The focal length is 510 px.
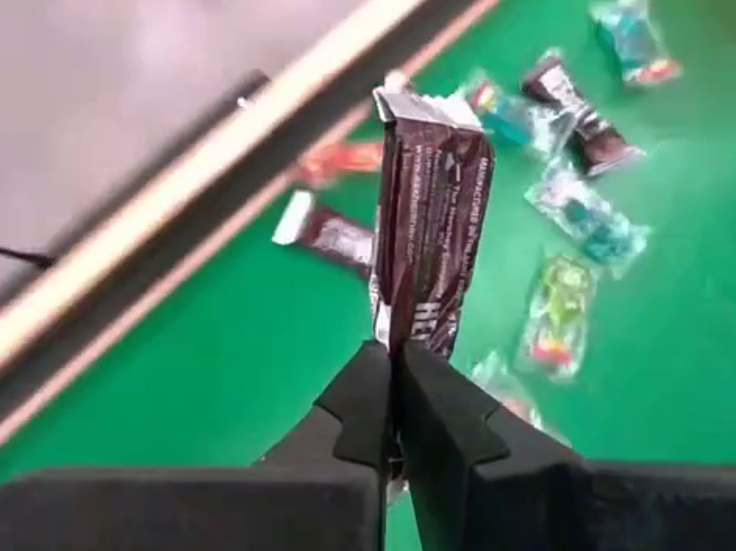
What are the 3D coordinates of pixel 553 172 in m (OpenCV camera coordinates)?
(0.115, -0.064, 0.317)

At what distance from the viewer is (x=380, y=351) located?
3.83 inches

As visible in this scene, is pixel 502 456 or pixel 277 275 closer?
pixel 502 456

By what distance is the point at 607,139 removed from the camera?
1.030 feet

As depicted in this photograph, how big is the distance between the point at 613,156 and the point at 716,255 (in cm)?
9.2

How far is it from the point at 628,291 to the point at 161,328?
11.10 inches

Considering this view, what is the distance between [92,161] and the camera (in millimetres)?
1135

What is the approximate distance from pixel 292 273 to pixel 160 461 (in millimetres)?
130

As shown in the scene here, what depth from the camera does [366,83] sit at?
0.309m

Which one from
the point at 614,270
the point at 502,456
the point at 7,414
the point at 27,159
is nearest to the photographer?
the point at 502,456

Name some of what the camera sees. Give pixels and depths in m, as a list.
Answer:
- dark brown foil-wrapped candy bar (428,205): 0.098 m

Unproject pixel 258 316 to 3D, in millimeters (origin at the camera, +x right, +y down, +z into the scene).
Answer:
(-64, 24, 293)

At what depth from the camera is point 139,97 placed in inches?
45.64

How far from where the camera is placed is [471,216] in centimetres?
10.3

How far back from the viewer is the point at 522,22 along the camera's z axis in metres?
0.329

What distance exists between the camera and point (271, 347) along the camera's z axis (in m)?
0.292

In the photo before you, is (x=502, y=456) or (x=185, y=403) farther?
(x=185, y=403)

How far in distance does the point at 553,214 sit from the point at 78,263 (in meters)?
0.281
